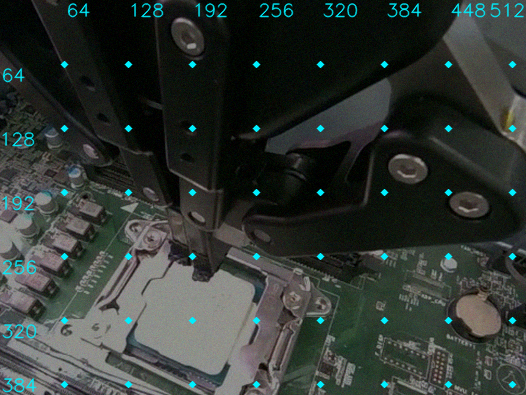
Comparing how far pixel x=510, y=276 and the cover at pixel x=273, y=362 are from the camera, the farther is pixel x=510, y=276.
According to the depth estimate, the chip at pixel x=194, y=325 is 17.1cm from the camera.
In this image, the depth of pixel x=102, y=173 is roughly 21.5cm.
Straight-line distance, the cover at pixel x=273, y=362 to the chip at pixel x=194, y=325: 3.5cm.
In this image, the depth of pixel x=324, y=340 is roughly 18.4cm.
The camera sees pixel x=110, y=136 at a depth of 9.7cm.
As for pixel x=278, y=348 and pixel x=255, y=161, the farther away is pixel x=278, y=348.
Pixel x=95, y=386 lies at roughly 15.8cm from the camera.
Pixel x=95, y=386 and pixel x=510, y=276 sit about 19.7cm from each other.
